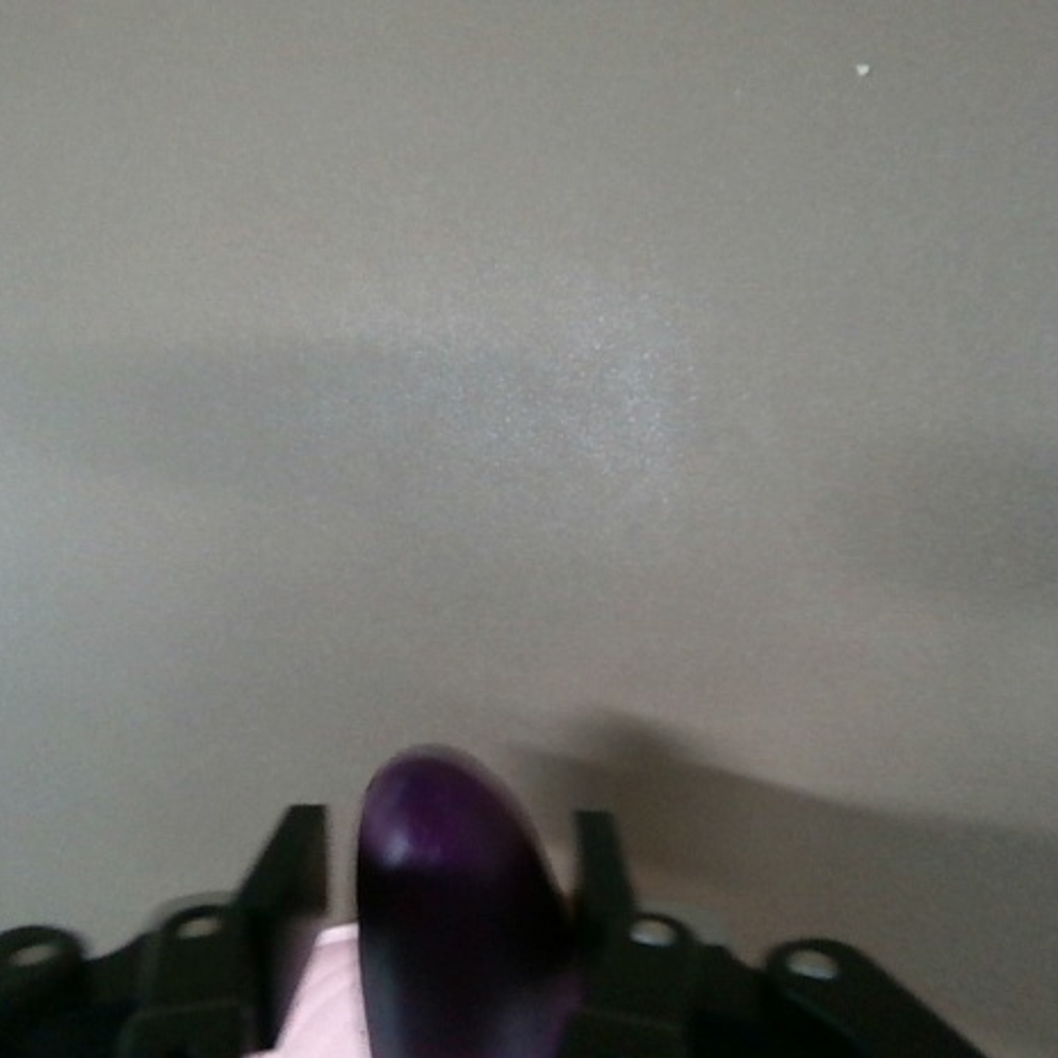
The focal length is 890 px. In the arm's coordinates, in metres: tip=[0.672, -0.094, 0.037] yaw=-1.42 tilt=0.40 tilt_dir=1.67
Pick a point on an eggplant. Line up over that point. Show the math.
Eggplant: at (450, 915)
Going straight down, the gripper lands at: (446, 891)
Error right in the image ≈ 0.008 m
Error up in the image ≈ 0.004 m
Image right, in the arm's axes = (cos(yaw), sin(yaw)) = (cos(-1.42), sin(-1.42)) = (0.150, -0.989)
Image up, in the arm's axes = (-sin(yaw), cos(yaw)) = (0.989, 0.150)
Move = error right × image right + error up × image up = 0.008 × (0.150, -0.989) + 0.004 × (0.989, 0.150) = (0.005, -0.007) m
Target = tip + move = (0.672, -0.094) + (0.005, -0.007) = (0.677, -0.101) m
Length of the move = √(0.005² + (-0.007)²) = 0.009 m
Lined up before moving (within 0.02 m)? 0.009 < 0.02, so yes
